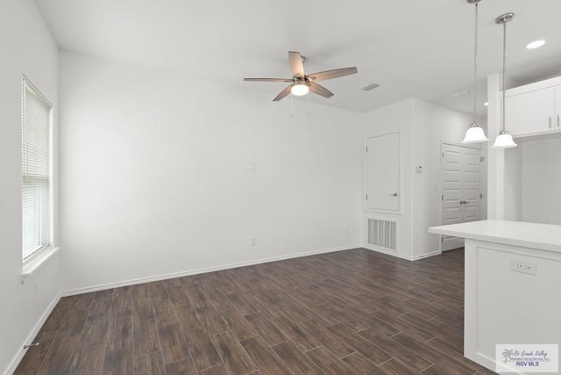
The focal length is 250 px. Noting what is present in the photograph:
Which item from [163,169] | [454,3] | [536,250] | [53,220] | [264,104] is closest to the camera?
[536,250]

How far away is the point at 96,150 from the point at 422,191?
524 centimetres

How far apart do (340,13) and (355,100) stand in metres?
2.53

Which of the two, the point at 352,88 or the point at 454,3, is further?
the point at 352,88

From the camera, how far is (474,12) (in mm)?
2357

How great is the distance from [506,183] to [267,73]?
3742mm

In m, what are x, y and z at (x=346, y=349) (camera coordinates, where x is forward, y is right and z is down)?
(2.06, 0.54, 1.32)

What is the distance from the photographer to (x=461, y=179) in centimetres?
536

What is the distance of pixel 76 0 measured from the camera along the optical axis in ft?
7.37

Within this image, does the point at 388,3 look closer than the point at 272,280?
Yes

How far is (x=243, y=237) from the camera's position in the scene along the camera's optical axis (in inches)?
165

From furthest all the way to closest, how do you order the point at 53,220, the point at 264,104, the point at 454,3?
the point at 264,104 → the point at 53,220 → the point at 454,3

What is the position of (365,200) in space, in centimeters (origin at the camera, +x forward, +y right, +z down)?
(545, 184, 28)

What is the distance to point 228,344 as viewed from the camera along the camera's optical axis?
7.05 feet

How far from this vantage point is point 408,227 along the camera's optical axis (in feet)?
15.1

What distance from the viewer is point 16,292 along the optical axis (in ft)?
6.32

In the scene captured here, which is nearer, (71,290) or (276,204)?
(71,290)

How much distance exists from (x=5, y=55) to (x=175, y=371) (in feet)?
8.41

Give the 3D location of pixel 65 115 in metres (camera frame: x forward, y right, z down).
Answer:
(3.07, -2.61, -0.87)

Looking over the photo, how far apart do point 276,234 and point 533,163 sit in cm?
412

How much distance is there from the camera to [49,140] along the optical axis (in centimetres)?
281

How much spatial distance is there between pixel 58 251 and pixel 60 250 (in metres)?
0.12

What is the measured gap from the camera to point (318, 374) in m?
1.79
